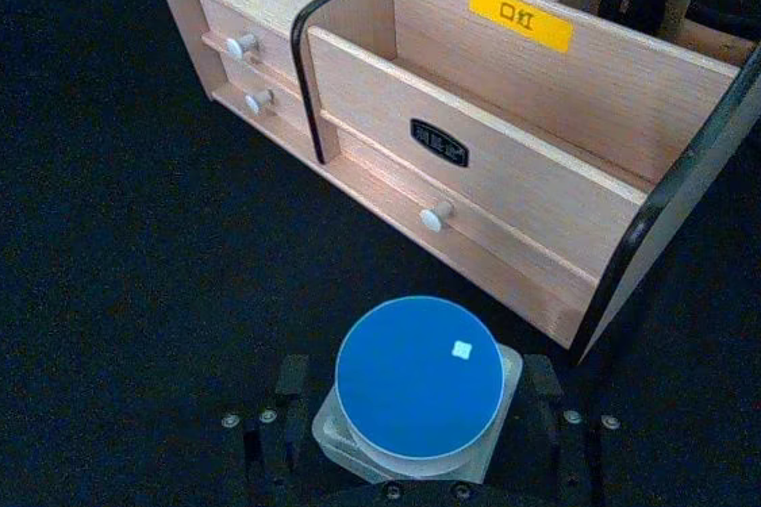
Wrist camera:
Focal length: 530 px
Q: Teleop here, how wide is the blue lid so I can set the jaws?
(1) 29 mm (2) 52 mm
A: 2
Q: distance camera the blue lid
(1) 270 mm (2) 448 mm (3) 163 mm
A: 3
